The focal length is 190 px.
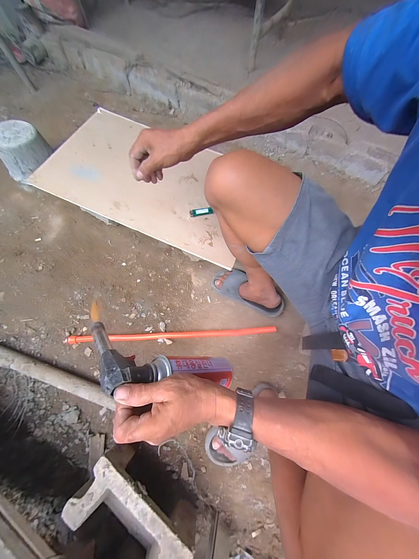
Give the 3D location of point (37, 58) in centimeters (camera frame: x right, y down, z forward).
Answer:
(-119.6, -154.0, 134.6)

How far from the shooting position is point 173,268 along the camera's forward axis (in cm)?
82.3

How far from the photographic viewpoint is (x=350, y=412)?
0.254m

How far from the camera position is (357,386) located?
0.320 metres

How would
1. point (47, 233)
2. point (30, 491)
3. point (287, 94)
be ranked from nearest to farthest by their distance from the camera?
point (287, 94)
point (30, 491)
point (47, 233)

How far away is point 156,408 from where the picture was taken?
240mm

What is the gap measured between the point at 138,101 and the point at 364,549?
6.374 ft

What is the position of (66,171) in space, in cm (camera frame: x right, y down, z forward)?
(-48.5, -36.5, 65.5)

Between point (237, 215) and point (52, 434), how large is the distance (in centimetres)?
87.4

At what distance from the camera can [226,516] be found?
0.554 meters

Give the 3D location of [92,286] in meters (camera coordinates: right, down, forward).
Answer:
(-0.480, 0.027, 0.793)

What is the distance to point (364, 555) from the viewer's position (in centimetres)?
19.9

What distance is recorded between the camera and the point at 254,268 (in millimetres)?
518

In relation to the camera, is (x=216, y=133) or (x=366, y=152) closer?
(x=216, y=133)

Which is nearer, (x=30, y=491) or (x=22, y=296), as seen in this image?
(x=30, y=491)

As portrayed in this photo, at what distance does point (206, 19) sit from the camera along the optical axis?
1569 millimetres

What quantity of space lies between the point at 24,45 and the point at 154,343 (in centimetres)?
215.9

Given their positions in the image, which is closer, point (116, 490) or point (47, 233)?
point (116, 490)

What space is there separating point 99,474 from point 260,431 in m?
0.503

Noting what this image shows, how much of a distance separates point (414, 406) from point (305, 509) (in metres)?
0.204

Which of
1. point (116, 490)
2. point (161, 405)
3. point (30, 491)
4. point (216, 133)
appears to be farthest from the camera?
point (30, 491)

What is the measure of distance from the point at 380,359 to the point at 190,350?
56.5 centimetres

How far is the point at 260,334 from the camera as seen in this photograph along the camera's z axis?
719 millimetres
